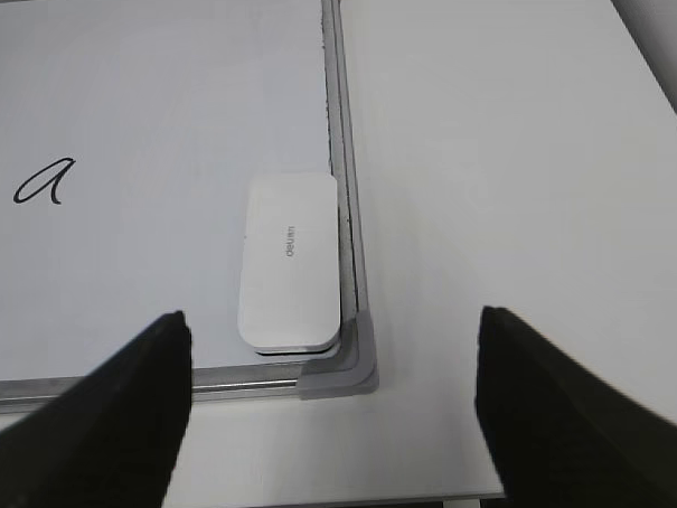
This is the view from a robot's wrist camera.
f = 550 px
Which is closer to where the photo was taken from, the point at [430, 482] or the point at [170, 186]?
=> the point at [430, 482]
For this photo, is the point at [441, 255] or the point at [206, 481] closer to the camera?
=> the point at [206, 481]
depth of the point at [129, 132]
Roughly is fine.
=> 46cm
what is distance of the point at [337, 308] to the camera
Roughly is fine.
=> 34cm
